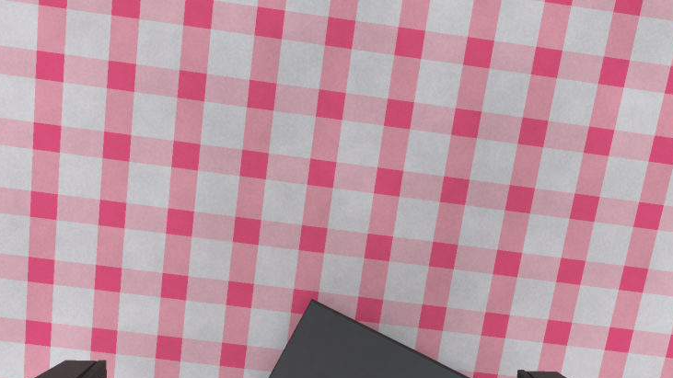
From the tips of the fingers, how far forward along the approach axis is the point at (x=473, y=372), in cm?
~3.6 cm
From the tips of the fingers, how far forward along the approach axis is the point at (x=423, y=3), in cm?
~3.5 cm
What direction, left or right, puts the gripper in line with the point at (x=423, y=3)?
Right
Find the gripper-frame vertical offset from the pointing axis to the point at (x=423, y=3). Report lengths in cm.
Up 9.6 cm
